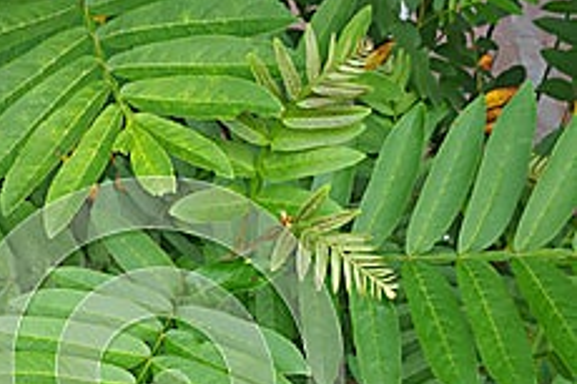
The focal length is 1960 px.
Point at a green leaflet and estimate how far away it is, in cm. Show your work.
Position in the image: (194, 18)
Endpoints: (99, 31), (287, 11)
Size in pixels = sqrt((287 - 99)**2 + (31 - 11)**2) = 189 px
True size ~ 6.2 cm
Depth = focal length * true size / size in pixels = 1960 * 6.2 / 189 = 64.3 cm
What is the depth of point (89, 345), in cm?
59.1
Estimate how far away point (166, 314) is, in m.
0.61
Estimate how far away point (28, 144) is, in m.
0.62
